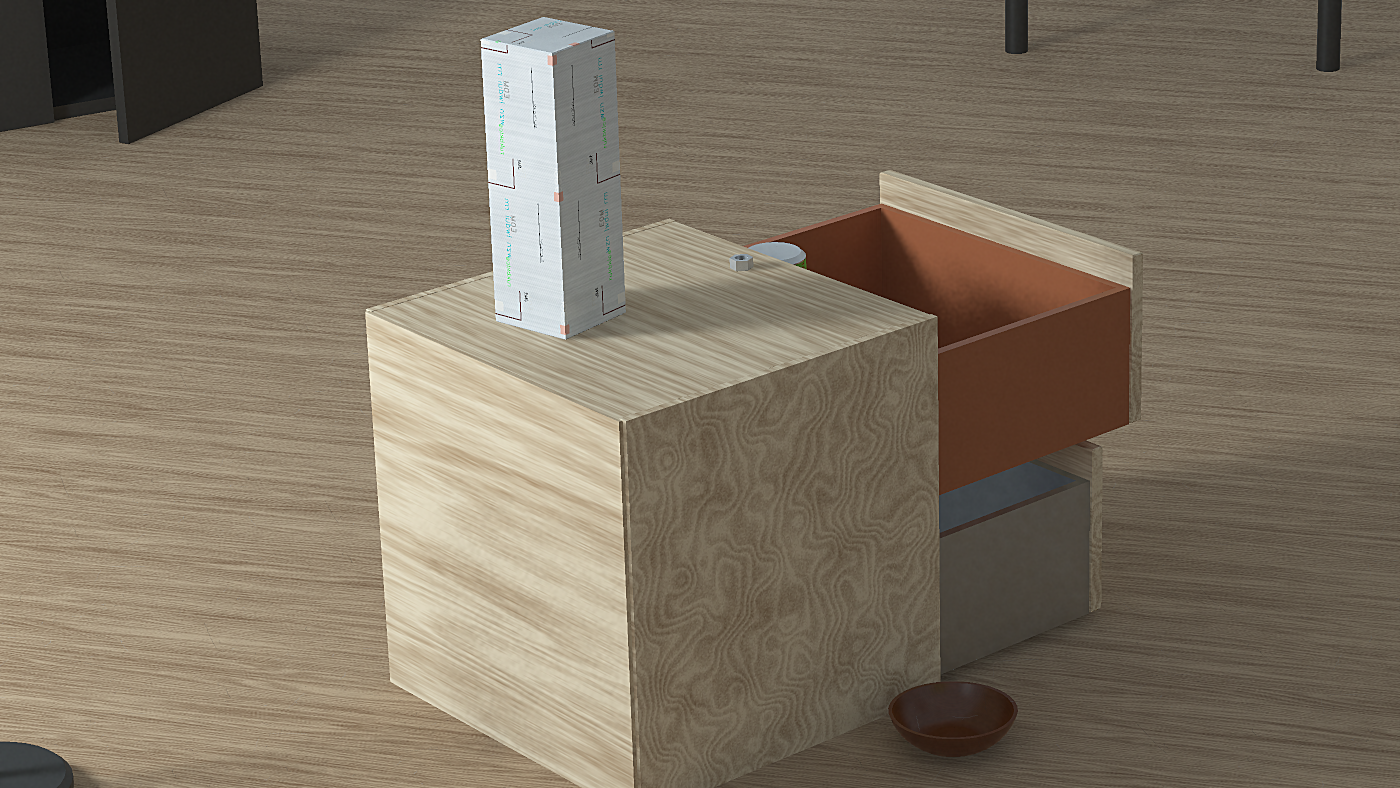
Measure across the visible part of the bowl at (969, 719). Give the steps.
Physical size ≈ 9.5 cm
Edges: (891, 719), (1015, 719)
Size in the image = 1015 - 891 = 124 px
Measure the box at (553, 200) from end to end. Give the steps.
Physical size ≈ 23.8 cm
Edges: (546, 18), (559, 337)
Size in the image = sqrt((559 - 546)^2 + (337 - 18)^2) = 319 px
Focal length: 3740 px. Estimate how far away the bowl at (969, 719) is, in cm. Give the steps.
Distance = focal length * physical size / size in the image = 3740 * 9.5 / 124 = 286.5 cm
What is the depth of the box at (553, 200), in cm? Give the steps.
Distance = focal length * physical size / size in the image = 3740 * 23.8 / 319 = 279.0 cm
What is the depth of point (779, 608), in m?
2.805
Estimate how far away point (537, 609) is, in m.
2.800
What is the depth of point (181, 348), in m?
3.713
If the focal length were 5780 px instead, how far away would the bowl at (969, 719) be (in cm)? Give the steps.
Distance = focal length * physical size / size in the image = 5780 * 9.5 / 124 = 442.8 cm
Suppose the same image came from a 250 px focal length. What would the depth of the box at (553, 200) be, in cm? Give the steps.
Distance = focal length * physical size / size in the image = 250 * 23.8 / 319 = 18.7 cm
